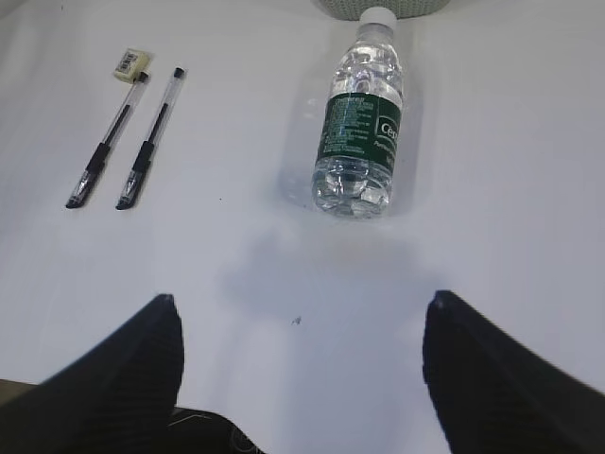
In the approach direction, what's the distance between the fingertips and the white cap at pixel (376, 14)? No need to be exact.
Looks like 318 mm.
the move, not forward, that aims the claw at the white cap at pixel (376, 14)? No need to be exact.
The offset is 70 mm to the right and 60 mm up.
How far must I push the gripper forward so the fingertips line up with the pen at pixel (78, 198)? No need to be exact.
I'd say 303 mm.
Is the fingertip distance to the bottle at pixel (357, 144) shorter than 500 mm? Reply YES or NO.
YES
Do I correct left or right to get aligned with the pen at pixel (78, 198)?
Left, that's it.
